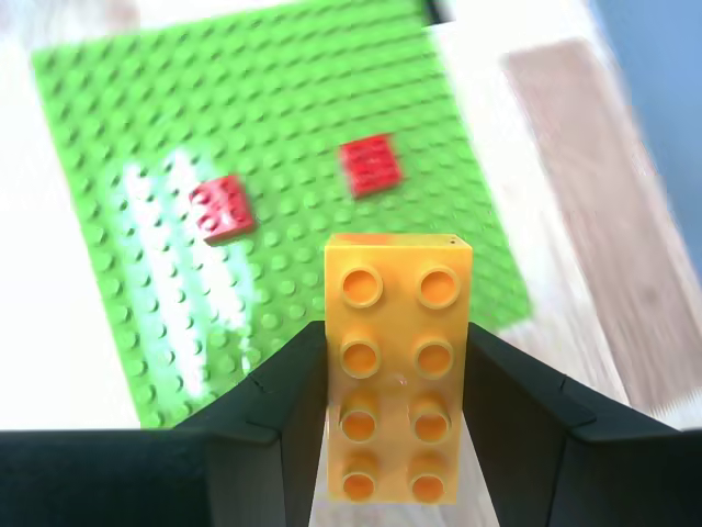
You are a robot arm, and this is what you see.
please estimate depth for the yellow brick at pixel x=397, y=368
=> 0.097 metres
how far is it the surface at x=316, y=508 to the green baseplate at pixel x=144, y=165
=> 0.236 metres
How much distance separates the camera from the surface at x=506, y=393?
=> 0.076 metres
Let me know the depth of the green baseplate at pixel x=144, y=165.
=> 0.265 metres
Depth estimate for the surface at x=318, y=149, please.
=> 0.284 metres
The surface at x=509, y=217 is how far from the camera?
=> 0.307 metres
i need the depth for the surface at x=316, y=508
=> 0.264 metres
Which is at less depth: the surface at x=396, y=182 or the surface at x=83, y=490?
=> The surface at x=83, y=490
